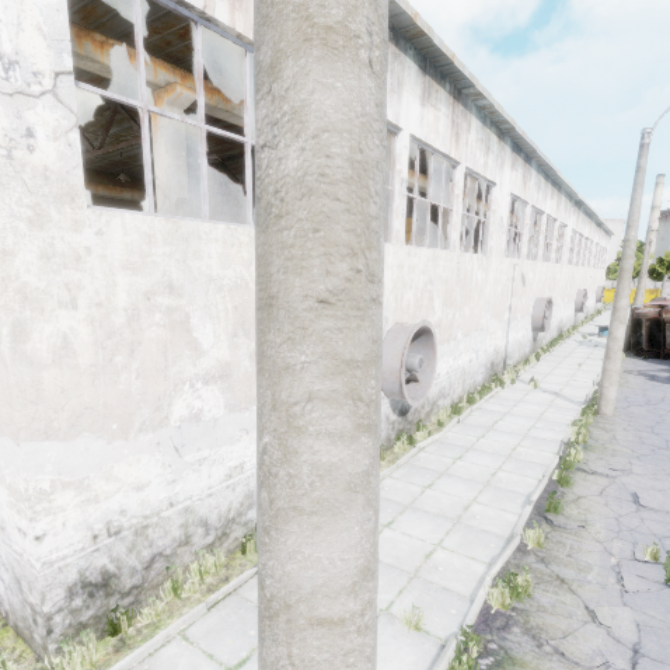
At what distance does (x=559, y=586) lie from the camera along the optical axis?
682 cm

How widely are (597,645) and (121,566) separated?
20.5ft

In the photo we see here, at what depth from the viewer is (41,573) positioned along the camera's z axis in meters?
4.68

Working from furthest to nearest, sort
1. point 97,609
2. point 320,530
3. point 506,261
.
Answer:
point 506,261
point 97,609
point 320,530

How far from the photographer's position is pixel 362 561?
1348 millimetres

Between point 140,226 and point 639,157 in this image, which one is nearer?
point 140,226

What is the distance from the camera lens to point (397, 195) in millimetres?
11375

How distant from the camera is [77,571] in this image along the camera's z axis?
5.03 meters

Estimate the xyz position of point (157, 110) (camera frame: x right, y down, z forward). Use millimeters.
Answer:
(-2269, -2830, 5815)

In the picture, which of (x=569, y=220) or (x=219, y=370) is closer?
(x=219, y=370)

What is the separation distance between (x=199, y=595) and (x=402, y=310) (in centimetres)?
823

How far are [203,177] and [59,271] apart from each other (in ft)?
8.47

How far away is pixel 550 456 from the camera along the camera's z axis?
1201cm

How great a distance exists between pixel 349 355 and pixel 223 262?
19.1 feet

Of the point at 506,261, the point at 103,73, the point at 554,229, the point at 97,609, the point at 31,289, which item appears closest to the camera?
the point at 31,289

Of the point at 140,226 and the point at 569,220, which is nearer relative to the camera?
the point at 140,226

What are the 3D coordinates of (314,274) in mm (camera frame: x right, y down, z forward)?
(-57, -156, 1196)

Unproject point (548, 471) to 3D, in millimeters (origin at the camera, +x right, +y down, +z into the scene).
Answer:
(5018, 3267, 10726)

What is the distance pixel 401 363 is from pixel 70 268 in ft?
25.0

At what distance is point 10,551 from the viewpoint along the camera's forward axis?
5.06 metres

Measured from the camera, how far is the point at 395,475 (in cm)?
1054

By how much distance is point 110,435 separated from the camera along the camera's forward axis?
5.31m

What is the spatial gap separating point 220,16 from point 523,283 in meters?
20.4
